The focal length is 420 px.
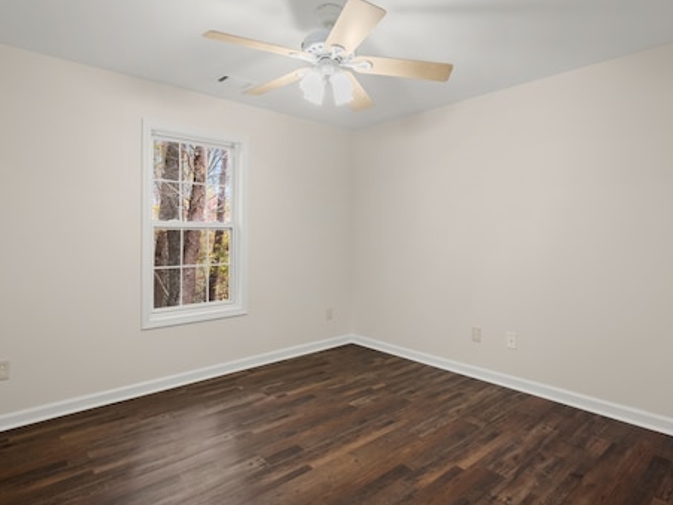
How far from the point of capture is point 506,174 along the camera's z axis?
11.3ft

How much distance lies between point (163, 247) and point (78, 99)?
1.26m

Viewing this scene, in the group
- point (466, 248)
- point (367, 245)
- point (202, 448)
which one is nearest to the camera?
point (202, 448)

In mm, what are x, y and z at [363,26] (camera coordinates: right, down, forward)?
(119, -995, 1806)

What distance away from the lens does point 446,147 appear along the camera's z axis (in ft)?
12.6

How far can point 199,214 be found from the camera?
3.77 meters

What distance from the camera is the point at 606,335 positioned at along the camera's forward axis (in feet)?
9.64

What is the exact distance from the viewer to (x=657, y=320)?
2707mm

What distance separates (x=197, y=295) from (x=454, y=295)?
90.7 inches

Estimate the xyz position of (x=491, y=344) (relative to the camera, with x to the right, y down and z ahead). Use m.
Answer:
(1.31, 0.76, 3.61)

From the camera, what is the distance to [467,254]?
12.3 ft

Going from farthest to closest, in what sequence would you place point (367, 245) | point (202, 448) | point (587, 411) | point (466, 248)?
point (367, 245)
point (466, 248)
point (587, 411)
point (202, 448)

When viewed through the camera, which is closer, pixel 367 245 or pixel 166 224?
pixel 166 224

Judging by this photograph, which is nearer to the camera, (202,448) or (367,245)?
(202,448)

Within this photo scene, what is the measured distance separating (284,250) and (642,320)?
9.64ft

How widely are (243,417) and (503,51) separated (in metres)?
2.97

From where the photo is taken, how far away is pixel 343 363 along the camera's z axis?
161 inches

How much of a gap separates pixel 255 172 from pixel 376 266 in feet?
5.28

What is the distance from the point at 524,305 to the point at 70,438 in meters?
3.25

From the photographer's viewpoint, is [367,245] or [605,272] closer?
[605,272]

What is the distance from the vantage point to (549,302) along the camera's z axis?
3.22 metres

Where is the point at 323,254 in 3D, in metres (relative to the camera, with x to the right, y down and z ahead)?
(-0.14, 0.02, 4.57)

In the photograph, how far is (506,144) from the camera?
11.2 ft
